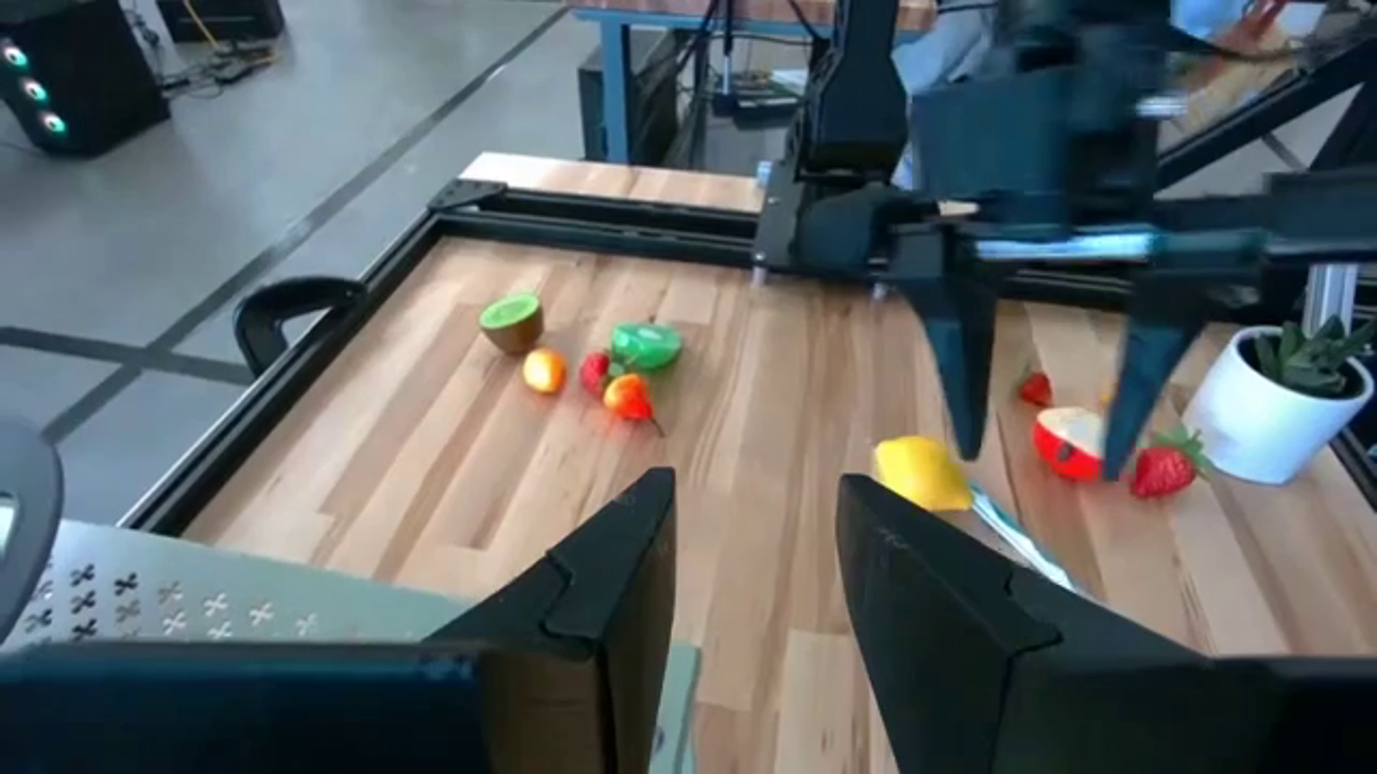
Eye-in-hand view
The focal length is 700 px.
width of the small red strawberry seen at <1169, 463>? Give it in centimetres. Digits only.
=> 4.2
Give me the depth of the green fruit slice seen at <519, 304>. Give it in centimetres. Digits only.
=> 53.7
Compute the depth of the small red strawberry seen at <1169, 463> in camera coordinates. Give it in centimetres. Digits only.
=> 43.3
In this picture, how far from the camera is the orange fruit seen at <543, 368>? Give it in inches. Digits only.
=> 19.7
